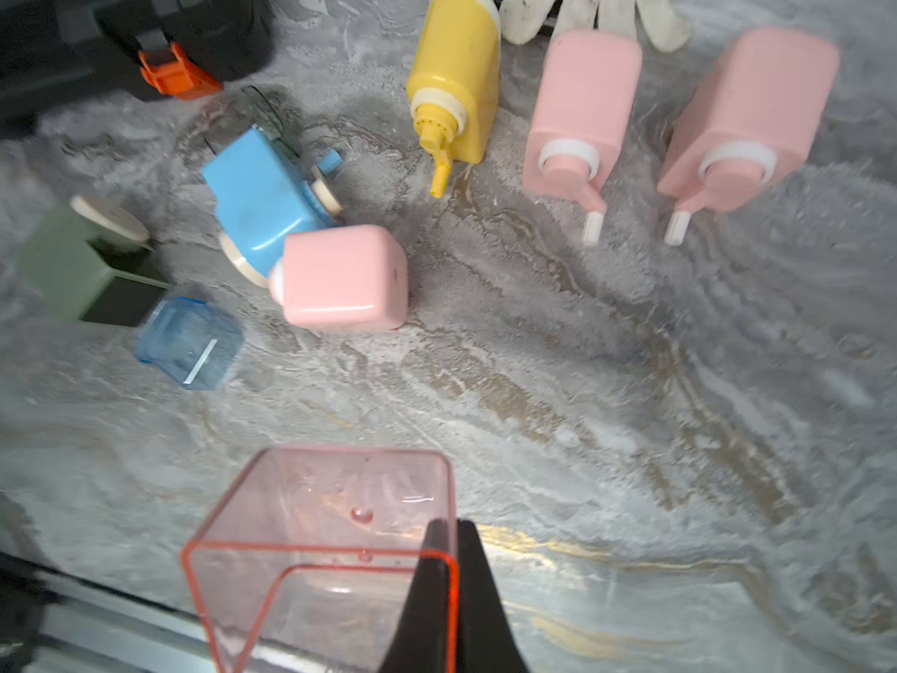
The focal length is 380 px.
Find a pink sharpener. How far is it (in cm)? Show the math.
Pixel: (582, 113)
Opposite edges: (531, 124), (622, 144)
Apparent size = sqrt((622 - 531)^2 + (144 - 124)^2) = 93 px
True size: about 5.2 cm
Depth = focal length * true size / apparent size = 380 * 5.2 / 93 = 21.2 cm
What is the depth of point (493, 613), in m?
0.066
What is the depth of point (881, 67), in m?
0.282
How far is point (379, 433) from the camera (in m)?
0.281
